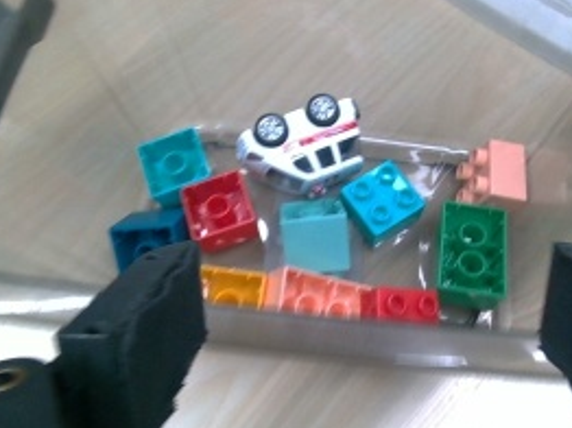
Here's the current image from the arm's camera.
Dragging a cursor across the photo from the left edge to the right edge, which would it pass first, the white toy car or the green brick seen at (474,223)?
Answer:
The white toy car.
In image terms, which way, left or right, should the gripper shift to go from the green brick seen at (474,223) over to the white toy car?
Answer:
Left.
